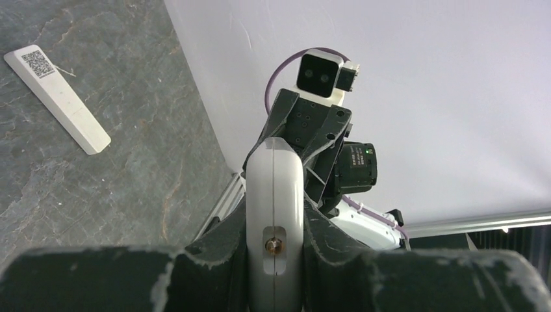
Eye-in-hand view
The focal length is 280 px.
Query: I'm curious how wide the long flat white plastic strip is.
Result: 3.9 cm
Query: Which sits closer to the camera, the long flat white plastic strip or the long white plastic remote control, in this frame?
Result: the long white plastic remote control
